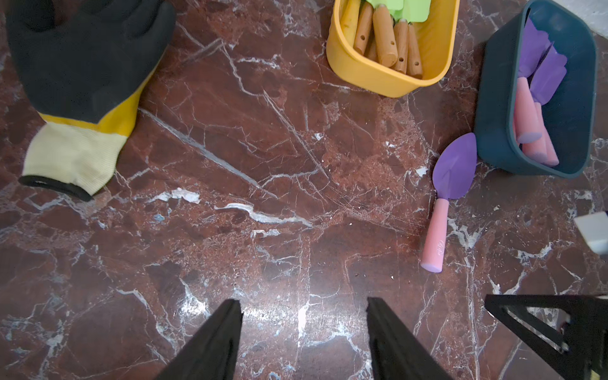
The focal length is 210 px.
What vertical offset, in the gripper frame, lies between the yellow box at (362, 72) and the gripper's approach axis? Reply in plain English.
3.5 inches up.
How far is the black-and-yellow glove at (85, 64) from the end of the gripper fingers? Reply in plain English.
Around 11.6 inches to the black-and-yellow glove at (85, 64).
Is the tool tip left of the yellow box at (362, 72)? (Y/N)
Y
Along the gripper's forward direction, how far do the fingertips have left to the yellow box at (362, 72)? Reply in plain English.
Approximately 9.5 inches.
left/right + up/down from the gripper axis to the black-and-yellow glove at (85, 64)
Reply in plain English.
It's 8.5 inches left and 3.8 inches up in the gripper's frame.
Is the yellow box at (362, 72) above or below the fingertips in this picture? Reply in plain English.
In the picture, the yellow box at (362, 72) is above the fingertips.
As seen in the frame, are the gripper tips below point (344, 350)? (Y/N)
N.
